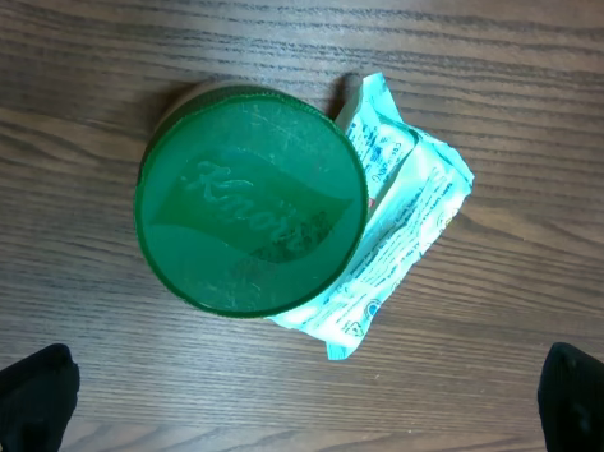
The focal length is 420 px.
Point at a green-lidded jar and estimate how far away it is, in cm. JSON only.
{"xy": [250, 197], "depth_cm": 11.3}
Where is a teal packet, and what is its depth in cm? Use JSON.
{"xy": [419, 173], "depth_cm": 17.5}
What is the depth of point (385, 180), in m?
0.18
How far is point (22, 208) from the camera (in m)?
0.18
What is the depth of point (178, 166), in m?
0.11
